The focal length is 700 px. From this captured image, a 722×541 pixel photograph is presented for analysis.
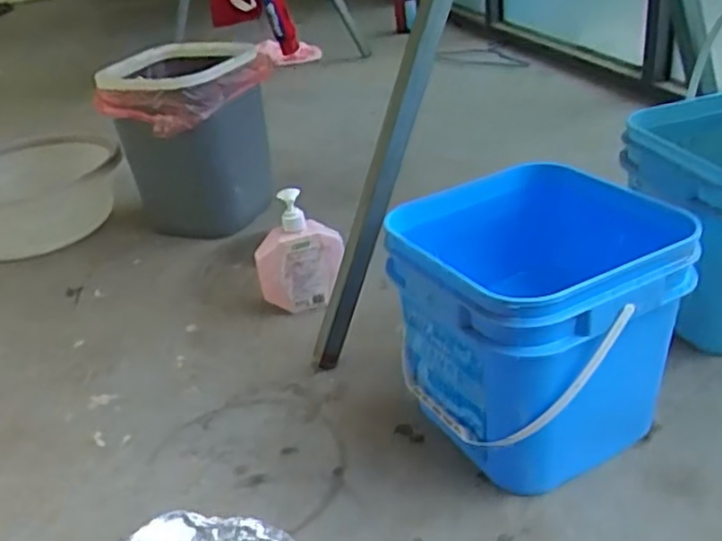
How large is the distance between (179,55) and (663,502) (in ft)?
3.66

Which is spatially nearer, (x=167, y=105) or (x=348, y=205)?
(x=167, y=105)

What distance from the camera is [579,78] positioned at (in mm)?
2091

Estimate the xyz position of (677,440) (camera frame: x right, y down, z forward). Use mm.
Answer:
(340, 182, 749)

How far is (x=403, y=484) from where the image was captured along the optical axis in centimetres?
73.7

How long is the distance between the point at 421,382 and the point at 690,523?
28.9cm

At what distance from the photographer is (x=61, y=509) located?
758 millimetres

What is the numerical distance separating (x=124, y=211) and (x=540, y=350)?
38.54 inches

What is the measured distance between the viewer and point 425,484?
0.73 meters

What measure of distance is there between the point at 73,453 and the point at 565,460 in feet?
1.82

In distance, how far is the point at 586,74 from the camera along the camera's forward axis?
2077 millimetres

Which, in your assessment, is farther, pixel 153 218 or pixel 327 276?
pixel 153 218

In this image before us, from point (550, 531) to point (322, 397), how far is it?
30.7 centimetres

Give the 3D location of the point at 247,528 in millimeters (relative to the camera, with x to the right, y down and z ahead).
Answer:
(-101, 231, 625)

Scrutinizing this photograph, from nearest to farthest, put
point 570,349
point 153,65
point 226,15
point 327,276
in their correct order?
point 570,349
point 327,276
point 153,65
point 226,15

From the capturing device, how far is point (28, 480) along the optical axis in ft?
2.61

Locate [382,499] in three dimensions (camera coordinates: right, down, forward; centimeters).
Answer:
(2.3, 23.5, 71.8)

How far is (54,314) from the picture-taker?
41.92 inches

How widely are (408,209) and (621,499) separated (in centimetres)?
36.2

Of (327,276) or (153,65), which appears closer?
(327,276)

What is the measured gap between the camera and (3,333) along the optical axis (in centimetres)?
101.2

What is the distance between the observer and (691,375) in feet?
2.77

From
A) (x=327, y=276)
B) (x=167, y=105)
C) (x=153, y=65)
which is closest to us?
(x=327, y=276)
